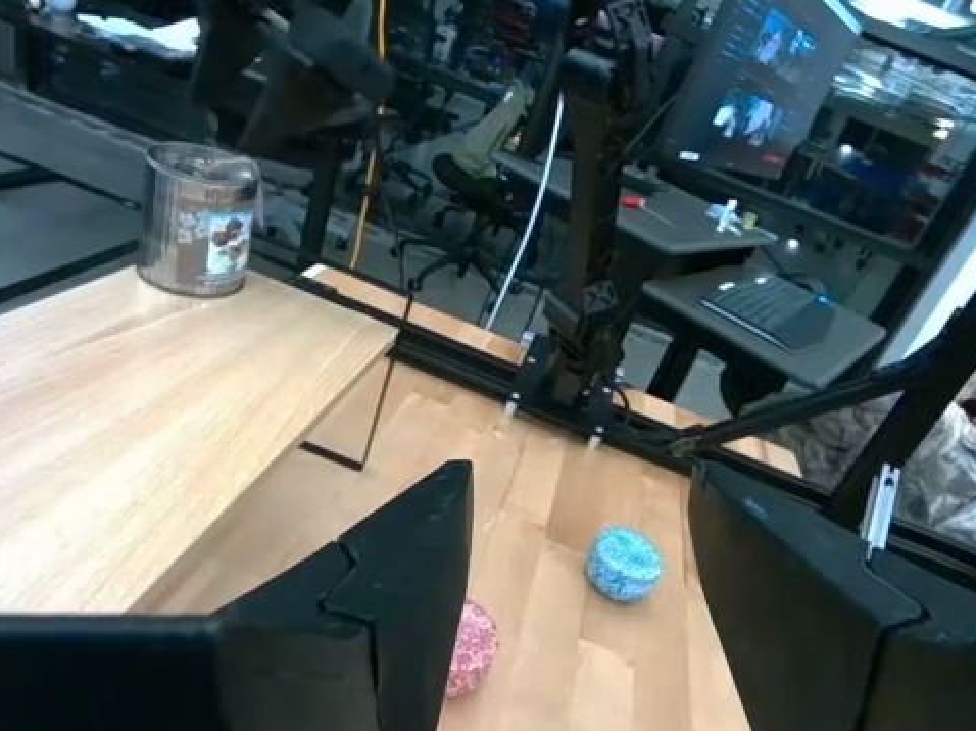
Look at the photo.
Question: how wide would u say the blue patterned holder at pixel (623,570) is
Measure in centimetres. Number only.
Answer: 6.3

